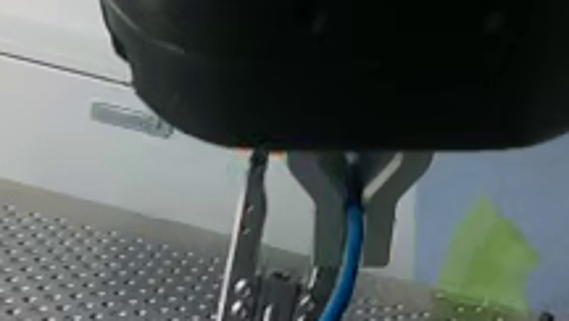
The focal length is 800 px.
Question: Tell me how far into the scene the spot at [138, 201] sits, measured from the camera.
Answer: The spot at [138, 201] sits about 45.0 in away.

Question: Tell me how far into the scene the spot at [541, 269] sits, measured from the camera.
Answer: The spot at [541, 269] sits about 31.8 in away.

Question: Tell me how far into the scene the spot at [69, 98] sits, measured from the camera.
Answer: The spot at [69, 98] sits about 44.3 in away.

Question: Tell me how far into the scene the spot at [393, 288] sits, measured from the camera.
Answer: The spot at [393, 288] sits about 24.4 in away.

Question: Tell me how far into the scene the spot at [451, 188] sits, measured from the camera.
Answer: The spot at [451, 188] sits about 36.7 in away.

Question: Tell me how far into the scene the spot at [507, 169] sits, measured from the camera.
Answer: The spot at [507, 169] sits about 38.4 in away.

